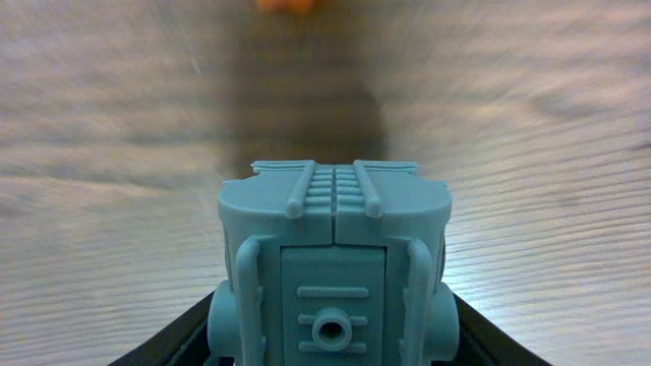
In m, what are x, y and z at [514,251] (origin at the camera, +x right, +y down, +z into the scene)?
(0.087, 0.032, 0.154)

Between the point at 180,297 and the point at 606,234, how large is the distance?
0.664ft

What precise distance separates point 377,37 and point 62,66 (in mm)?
135

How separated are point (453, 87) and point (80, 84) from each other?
0.161 m

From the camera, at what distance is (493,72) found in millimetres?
142

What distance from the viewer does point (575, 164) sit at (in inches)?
5.81

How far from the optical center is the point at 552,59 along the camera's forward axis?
0.462ft

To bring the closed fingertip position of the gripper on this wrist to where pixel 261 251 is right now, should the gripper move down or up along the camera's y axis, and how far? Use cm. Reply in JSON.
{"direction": "up", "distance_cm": 2.0}

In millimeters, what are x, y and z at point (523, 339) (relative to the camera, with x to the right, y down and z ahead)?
(95, 76, 160)

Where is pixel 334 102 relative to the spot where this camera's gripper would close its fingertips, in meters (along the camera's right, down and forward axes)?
(0.003, -0.069, 0.048)

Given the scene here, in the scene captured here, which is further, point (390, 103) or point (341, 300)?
point (390, 103)

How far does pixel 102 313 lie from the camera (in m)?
0.157

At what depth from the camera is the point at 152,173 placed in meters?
0.147

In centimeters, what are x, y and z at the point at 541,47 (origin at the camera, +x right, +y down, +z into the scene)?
(9.1, -5.8, 14.0)

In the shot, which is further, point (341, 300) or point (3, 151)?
point (3, 151)

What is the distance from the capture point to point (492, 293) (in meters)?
0.157

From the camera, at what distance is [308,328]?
67mm

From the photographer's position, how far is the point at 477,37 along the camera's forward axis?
13.9cm

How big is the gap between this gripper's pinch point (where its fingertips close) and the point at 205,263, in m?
0.081

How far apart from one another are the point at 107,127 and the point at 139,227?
4.6cm

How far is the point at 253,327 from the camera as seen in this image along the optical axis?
0.064 meters

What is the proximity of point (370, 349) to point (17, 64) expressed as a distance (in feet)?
0.589

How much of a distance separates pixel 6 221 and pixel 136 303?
0.069m

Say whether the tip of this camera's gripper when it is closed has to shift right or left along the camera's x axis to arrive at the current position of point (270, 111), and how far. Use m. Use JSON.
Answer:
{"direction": "left", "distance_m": 0.024}

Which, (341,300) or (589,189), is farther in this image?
(589,189)
